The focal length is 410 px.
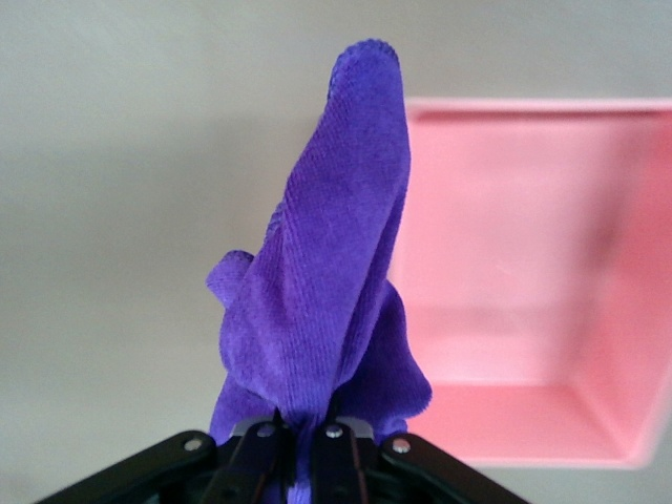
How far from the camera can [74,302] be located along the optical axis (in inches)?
16.96

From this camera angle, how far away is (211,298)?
425 mm

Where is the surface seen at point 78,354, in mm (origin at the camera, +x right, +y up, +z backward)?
(-297, -115, -460)

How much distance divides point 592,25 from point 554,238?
0.181 meters

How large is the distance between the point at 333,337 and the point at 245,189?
27.1 centimetres

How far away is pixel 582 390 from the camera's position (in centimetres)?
45.2

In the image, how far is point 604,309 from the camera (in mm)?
421

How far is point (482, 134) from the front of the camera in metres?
0.353

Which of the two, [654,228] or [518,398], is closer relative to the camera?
[654,228]

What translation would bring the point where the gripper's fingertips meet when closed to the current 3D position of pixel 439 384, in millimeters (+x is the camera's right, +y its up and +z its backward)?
(126, -90, -299)

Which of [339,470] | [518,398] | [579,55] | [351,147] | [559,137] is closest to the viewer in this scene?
[339,470]

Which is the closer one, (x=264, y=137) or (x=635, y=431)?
(x=264, y=137)

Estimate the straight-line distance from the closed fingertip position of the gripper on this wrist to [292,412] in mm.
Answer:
33

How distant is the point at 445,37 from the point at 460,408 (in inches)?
14.14

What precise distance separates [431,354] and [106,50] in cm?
42.0

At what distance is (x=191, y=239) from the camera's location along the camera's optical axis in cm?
39.8

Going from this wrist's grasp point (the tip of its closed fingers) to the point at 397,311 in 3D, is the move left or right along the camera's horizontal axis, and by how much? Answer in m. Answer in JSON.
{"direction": "right", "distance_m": 0.036}

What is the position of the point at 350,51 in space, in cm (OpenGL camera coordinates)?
(0.4, 7.2, -14.5)

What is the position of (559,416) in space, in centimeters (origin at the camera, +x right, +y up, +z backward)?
(23.2, -17.1, -42.3)

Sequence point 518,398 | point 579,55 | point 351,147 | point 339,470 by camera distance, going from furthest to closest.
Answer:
1. point 518,398
2. point 579,55
3. point 351,147
4. point 339,470

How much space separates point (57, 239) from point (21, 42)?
175 mm

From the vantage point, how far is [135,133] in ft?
1.173

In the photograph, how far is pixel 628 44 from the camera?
321 mm

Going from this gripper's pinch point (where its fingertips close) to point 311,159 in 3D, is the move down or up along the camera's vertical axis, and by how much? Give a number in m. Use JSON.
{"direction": "up", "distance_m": 0.092}

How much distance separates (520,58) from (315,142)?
0.889 ft

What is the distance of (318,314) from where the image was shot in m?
0.135
